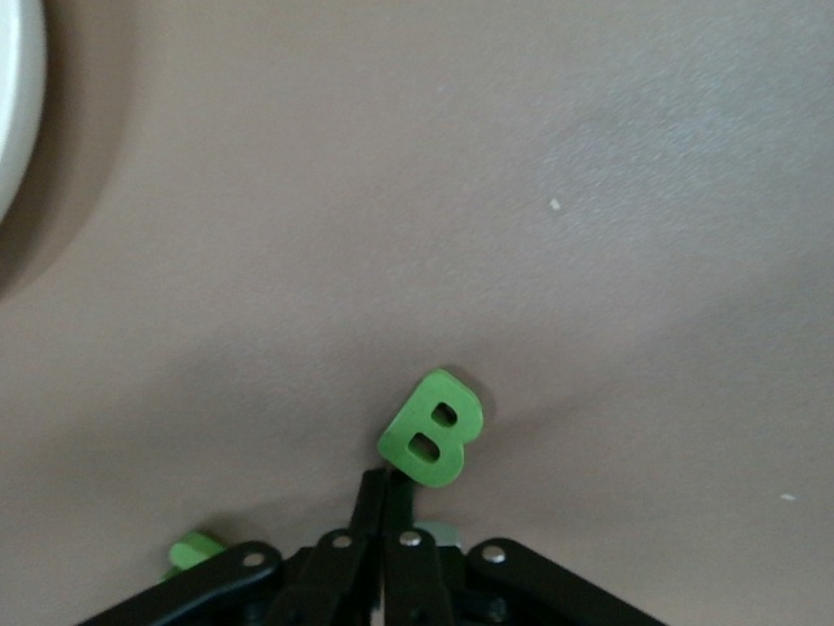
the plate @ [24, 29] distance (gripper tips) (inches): 6.9
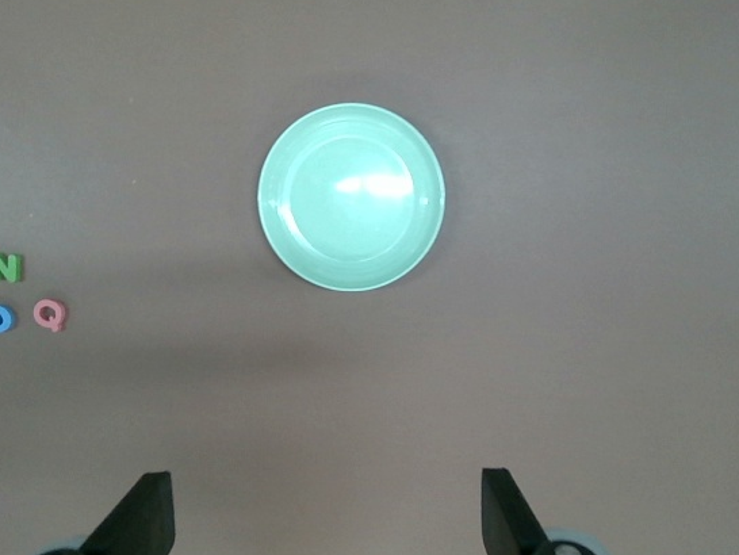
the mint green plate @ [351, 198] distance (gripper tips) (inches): 17.3
